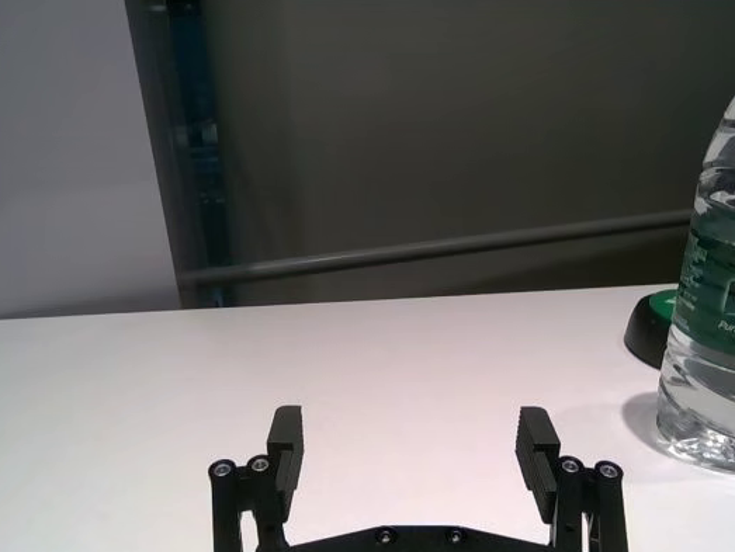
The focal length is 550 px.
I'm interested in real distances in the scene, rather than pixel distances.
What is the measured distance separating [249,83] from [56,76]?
35.8 centimetres

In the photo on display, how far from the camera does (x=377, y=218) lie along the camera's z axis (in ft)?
2.709

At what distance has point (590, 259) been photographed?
0.920 m

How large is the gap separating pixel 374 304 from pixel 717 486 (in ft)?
0.884

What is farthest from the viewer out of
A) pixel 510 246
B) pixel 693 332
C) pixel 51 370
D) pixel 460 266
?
pixel 460 266

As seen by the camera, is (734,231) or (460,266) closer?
(734,231)

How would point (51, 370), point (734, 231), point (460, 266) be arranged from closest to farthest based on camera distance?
point (734, 231) < point (51, 370) < point (460, 266)

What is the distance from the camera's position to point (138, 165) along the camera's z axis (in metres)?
0.424

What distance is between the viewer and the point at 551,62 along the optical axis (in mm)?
783

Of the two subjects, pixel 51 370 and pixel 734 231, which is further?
pixel 51 370

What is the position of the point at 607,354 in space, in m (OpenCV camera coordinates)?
(0.161, 0.053, 0.364)

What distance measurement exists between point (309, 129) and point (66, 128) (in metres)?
0.393

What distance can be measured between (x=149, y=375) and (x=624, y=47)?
786 millimetres

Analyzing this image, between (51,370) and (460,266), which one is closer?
(51,370)

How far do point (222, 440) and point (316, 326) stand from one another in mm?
138

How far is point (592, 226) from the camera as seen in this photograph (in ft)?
2.422

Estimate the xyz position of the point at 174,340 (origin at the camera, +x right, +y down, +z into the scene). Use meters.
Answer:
(-0.142, 0.048, 0.410)

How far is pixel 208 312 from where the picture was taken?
453 mm

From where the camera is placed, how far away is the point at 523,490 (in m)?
0.256

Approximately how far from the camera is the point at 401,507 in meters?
0.250

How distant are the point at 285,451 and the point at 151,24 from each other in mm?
529

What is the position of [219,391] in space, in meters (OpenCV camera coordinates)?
(-0.092, 0.072, 0.346)

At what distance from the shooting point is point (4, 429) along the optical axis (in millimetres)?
319
